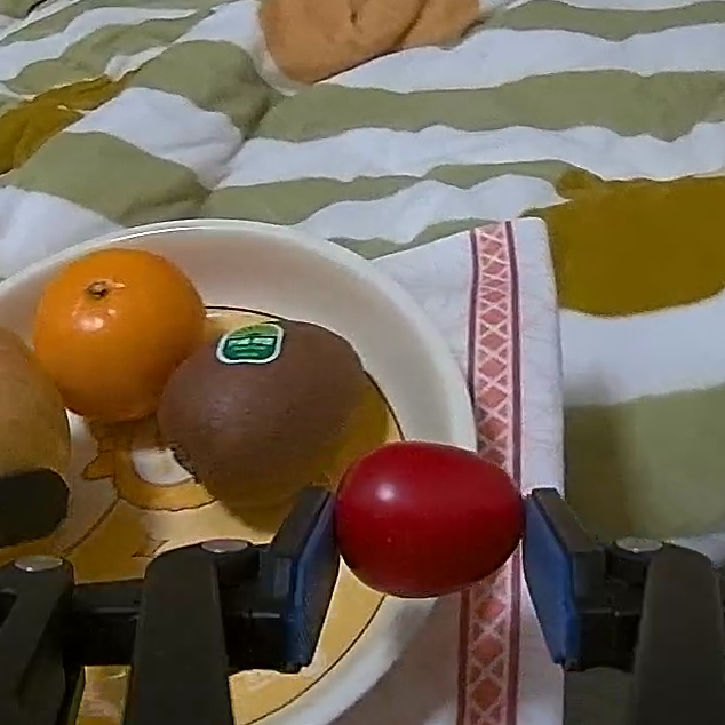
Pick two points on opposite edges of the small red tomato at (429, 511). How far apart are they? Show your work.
True size ≈ 2.6 cm
Endpoints: (429, 443), (429, 597)
Size in pixels = 597 - 443 = 154 px
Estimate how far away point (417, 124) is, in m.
0.711
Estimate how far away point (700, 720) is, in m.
0.062
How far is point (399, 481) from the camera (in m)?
0.133
